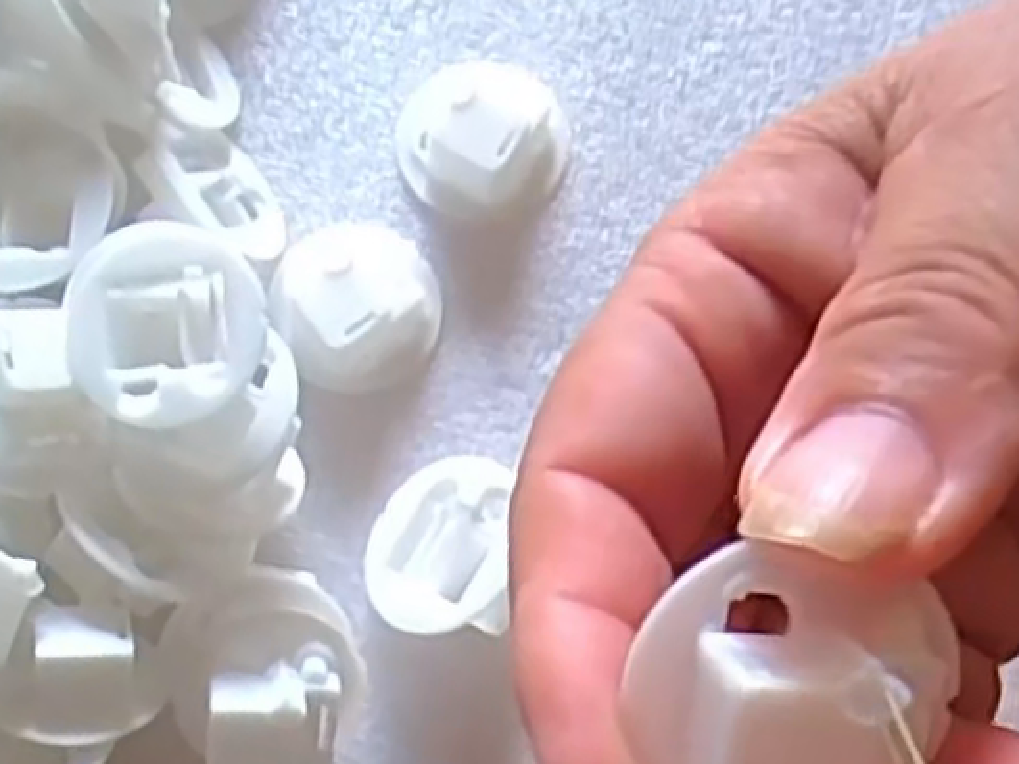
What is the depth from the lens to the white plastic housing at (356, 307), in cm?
25.2
